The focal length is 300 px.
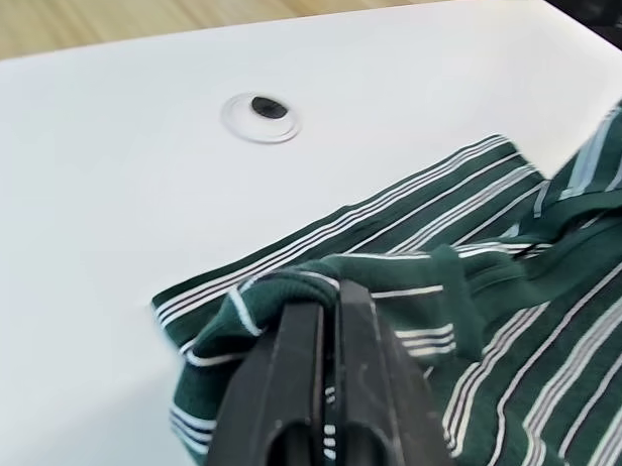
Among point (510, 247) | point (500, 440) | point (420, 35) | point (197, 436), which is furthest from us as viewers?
point (420, 35)

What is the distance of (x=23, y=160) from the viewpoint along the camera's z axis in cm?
18.9

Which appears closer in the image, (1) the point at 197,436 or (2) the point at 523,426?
(1) the point at 197,436

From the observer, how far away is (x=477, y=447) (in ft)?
0.38

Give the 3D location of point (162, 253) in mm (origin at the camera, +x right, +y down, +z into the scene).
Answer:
(-83, 12, 172)

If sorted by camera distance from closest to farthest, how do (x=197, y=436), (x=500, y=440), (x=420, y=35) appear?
(x=197, y=436) → (x=500, y=440) → (x=420, y=35)

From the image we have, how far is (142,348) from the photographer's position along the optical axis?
14.5cm

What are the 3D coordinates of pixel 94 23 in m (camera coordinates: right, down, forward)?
(-0.195, -0.188, 0.294)

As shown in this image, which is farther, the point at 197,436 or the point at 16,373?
the point at 16,373

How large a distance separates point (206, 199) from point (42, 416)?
0.13 metres

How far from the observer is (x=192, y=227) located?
0.18m

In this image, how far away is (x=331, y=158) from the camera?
239 millimetres

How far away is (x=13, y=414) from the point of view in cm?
12.2

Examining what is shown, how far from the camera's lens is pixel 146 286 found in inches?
6.32

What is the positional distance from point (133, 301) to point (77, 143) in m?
0.12

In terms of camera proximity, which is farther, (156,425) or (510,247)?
(510,247)

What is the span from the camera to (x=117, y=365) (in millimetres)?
139

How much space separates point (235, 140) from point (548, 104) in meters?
0.36

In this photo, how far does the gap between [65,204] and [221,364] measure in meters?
0.16

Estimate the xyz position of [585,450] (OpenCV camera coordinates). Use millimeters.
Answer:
(126, 100, 127)

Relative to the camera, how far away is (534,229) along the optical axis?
8.63 inches

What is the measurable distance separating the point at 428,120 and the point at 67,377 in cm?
31.4

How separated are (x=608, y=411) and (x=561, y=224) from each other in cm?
12.1
